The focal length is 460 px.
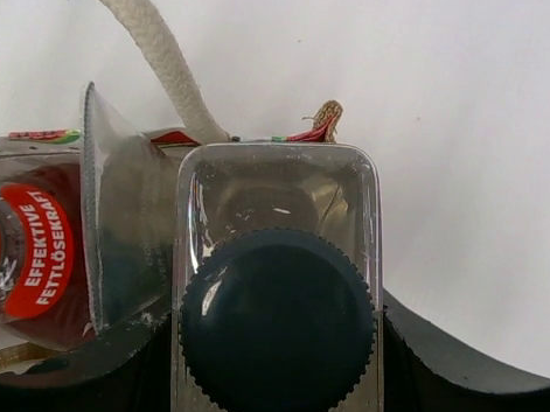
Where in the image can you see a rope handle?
(139, 25)

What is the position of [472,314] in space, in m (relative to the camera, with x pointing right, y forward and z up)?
(0.136, 0.308, -0.075)

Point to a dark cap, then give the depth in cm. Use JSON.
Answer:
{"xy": [277, 328], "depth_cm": 7.9}

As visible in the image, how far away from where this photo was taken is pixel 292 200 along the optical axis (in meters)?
0.100

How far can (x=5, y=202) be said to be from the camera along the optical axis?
145mm

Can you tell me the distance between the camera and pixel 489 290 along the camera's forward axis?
31.0 centimetres

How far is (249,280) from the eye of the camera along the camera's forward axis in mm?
80

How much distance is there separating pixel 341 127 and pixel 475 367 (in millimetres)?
271

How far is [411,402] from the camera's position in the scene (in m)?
0.072

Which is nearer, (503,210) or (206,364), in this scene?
(206,364)

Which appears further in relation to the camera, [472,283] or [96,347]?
[472,283]

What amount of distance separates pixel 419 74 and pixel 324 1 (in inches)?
3.57

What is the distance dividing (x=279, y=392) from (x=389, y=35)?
0.318 metres

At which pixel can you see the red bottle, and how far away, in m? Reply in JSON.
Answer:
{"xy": [28, 252], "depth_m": 0.143}

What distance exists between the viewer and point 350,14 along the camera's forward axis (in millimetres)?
343

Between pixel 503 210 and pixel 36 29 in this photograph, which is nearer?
pixel 503 210

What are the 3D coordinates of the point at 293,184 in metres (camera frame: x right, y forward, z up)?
(0.004, 0.100, 0.005)

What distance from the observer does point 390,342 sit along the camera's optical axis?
90 mm

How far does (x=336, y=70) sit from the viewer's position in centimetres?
33.8
